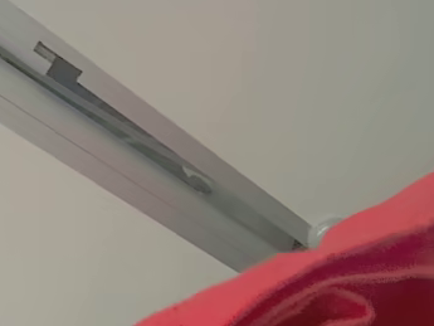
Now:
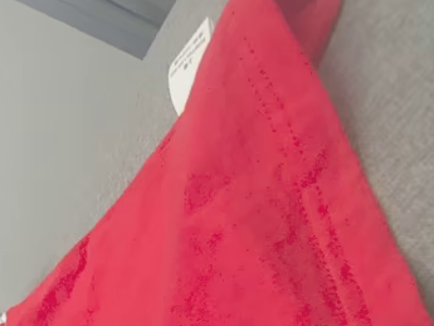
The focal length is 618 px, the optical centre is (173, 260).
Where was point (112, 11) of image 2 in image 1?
[235, 233]
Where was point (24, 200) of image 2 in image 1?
out of view
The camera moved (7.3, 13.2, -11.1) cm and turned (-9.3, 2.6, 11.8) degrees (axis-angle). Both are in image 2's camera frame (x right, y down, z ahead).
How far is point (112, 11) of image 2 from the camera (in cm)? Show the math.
Match in image 1: (235, 233)
Lens distortion: small
Without the rotation = (235, 233) rotated by (9.3, -2.6, -11.8) degrees = (191, 122)
Parallax in y = 122 - 11 = 111 px
Pixels from centre = 122 - 260 = -138 px
Depth = (focal length × move down - pixels from centre × move ahead) / parallax = (618 × 13.2 - (-138) × (-11.1)) / 111 = (8157.6 - 1531.8) / 111 = 6625.8 / 111 = 59.7 cm
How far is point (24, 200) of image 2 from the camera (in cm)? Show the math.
Match in image 1: out of view, so can't triangulate
Depth by eye ≈ 73.8 cm
